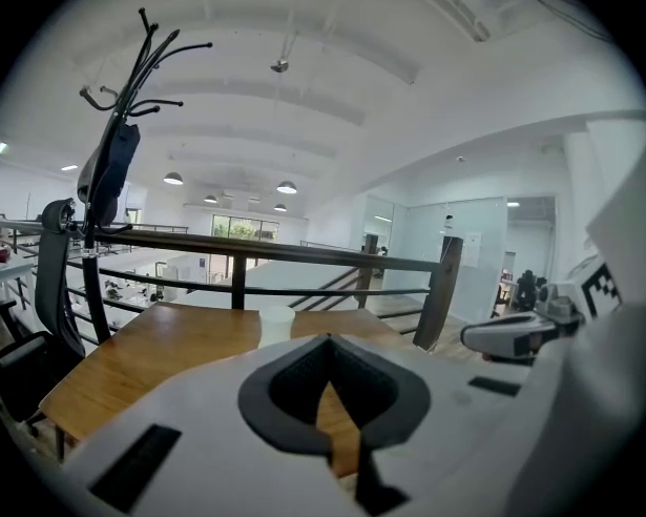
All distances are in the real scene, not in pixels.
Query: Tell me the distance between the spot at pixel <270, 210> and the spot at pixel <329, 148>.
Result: Roughly 3.38m
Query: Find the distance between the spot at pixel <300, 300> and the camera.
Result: Roughly 2.28m
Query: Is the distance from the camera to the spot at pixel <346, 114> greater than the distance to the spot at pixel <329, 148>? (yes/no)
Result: No
